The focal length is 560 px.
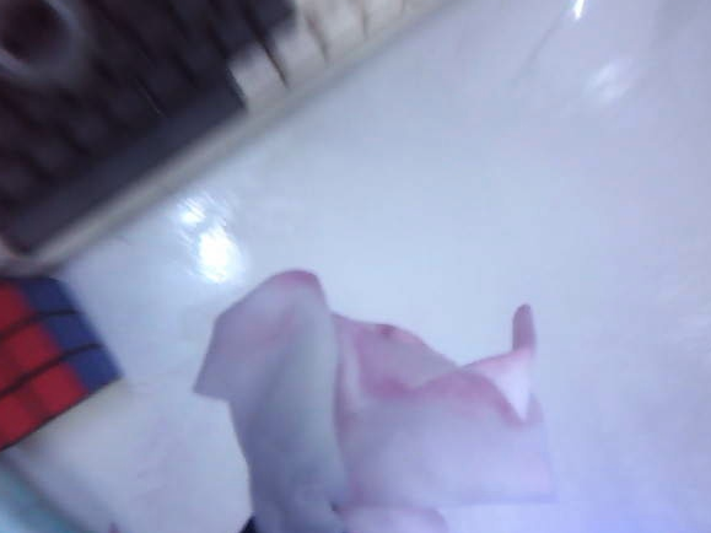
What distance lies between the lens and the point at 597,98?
1.064ft

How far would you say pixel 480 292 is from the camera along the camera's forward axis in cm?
31.3

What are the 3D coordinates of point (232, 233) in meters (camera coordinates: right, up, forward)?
(-0.063, 0.017, 0.287)

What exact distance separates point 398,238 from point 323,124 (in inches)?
2.88

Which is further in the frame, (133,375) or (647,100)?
(647,100)

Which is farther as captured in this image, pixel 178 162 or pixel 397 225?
pixel 397 225

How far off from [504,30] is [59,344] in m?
0.276

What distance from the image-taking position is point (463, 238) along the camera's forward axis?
0.311 m

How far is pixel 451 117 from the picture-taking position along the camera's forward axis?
1.010ft

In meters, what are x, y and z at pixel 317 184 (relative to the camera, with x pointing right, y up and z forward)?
(-0.020, 0.043, 0.295)

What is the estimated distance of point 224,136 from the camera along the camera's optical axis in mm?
264

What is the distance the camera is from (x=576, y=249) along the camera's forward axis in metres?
0.324

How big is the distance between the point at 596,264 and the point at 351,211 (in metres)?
0.148

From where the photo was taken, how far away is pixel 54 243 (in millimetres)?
250

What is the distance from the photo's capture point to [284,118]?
29.1cm

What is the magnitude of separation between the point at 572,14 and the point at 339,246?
190mm

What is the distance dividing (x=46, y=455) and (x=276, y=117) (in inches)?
7.95

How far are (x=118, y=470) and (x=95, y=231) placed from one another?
0.119 meters

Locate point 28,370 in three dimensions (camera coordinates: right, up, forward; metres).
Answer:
(-0.130, -0.041, 0.224)

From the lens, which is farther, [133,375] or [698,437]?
[698,437]

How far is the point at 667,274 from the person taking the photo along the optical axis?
336 mm
